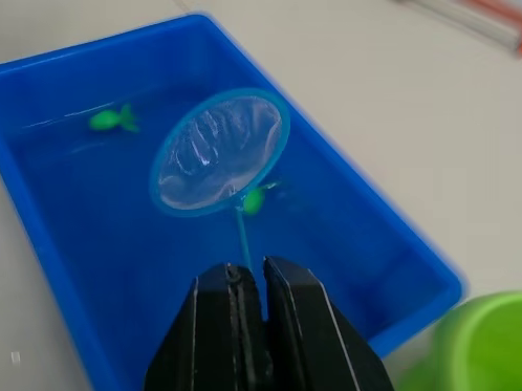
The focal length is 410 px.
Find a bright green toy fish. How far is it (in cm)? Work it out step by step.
Position in the image: (107, 120)
Edge pixels: (93, 116), (135, 118)
Size in the image = √((135 − 93)² + (118 − 116)²) = 42 px
True size ≈ 3.2 cm
Distance from the camera = focal length × true size / size in the image = 410 × 3.2 / 42 = 31.2 cm
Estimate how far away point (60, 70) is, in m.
0.28
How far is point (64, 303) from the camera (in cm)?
18.4
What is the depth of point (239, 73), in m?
0.29
